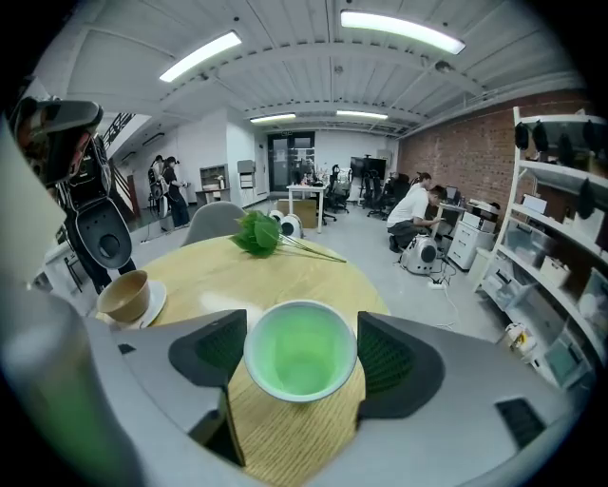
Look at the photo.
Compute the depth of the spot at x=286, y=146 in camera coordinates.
Estimated at 188.2 inches.
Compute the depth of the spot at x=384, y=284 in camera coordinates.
Estimated at 51.8 inches.
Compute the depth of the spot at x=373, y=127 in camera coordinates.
Estimated at 148.0 inches.
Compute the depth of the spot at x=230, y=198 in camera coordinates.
Estimated at 137.4 inches.
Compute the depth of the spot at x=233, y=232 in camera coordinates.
Estimated at 29.5 inches.
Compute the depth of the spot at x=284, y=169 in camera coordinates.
Estimated at 202.2 inches.
